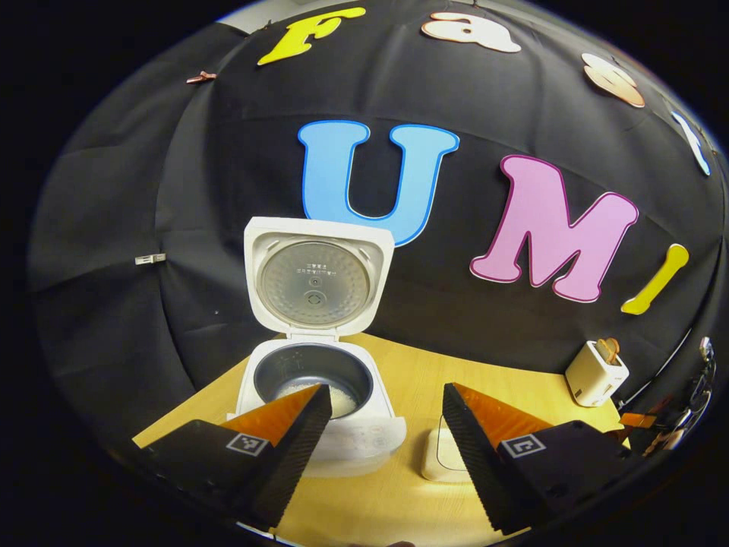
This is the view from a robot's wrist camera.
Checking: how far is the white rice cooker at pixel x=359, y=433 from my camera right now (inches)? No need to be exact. Looks like 9 inches.
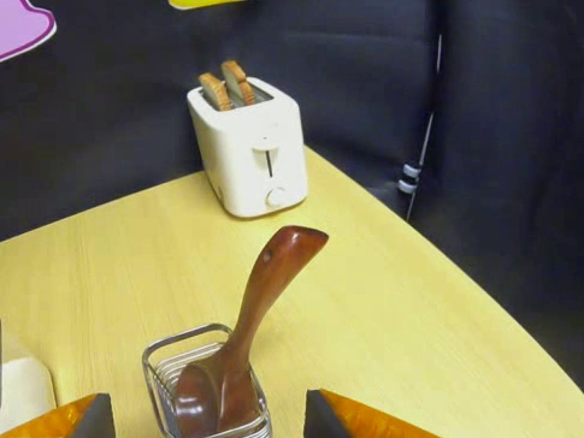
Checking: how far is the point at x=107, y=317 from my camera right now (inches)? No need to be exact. Looks like 16 inches.
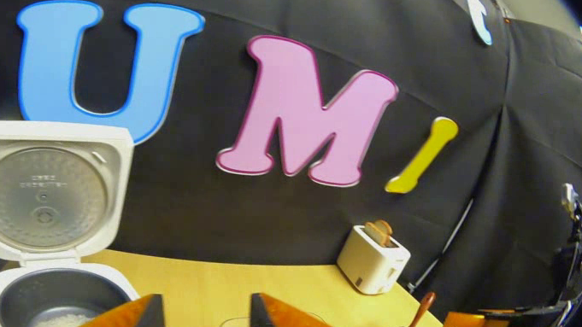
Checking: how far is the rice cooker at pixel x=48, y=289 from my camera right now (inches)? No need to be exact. Looks like 10 inches.
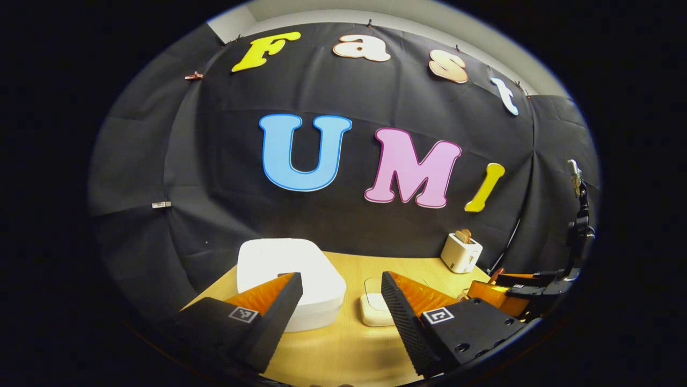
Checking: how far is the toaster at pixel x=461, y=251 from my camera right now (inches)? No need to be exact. Looks like 24 inches.
